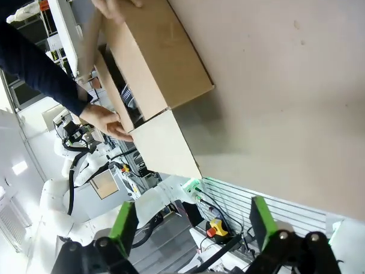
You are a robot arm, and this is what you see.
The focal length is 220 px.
The box at x=159, y=61 — depth (centimeters)?
33.0
Tell me the distance between the spot at x=251, y=172 and the box at x=159, y=61. Use centimeters.
27.1
Checking: how far is the spot at x=25, y=201 from my camera right now (centimeters)?
325.4
How far apart are the spot at x=25, y=201 and the spot at x=43, y=120 in real space, point to point (centimeters)?
245.1
